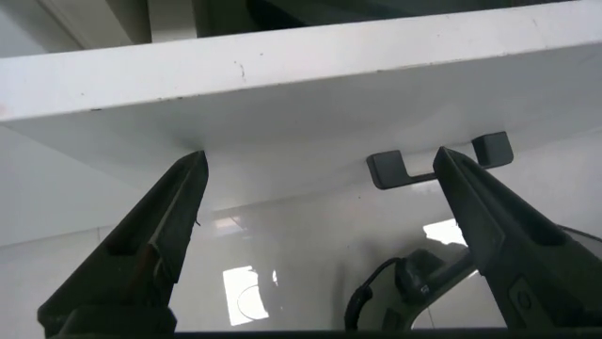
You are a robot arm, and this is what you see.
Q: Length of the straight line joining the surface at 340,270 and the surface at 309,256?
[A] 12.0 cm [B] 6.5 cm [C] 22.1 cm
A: B
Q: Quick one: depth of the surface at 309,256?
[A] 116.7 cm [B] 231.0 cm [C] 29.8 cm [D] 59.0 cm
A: D
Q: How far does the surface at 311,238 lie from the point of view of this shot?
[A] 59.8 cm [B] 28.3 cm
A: A
